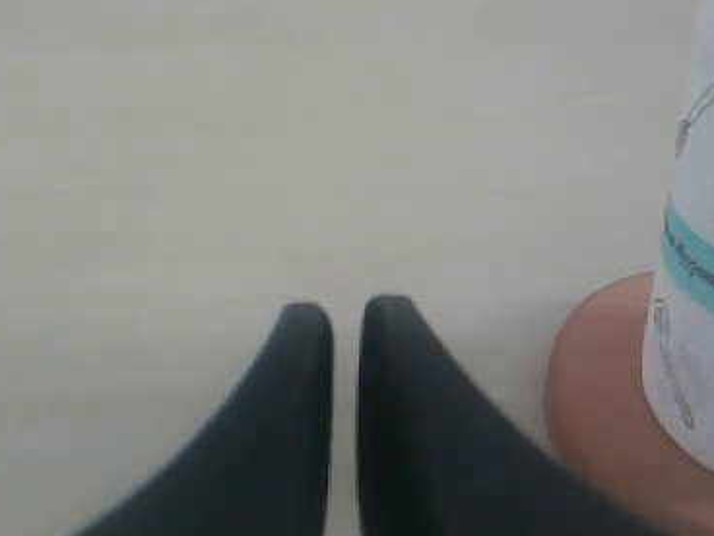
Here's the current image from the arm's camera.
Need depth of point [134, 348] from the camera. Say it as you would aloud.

Three hundred eighty-one millimetres

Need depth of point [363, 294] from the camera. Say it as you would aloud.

Four hundred four millimetres

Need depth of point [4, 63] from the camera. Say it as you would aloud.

Five hundred sixty-nine millimetres

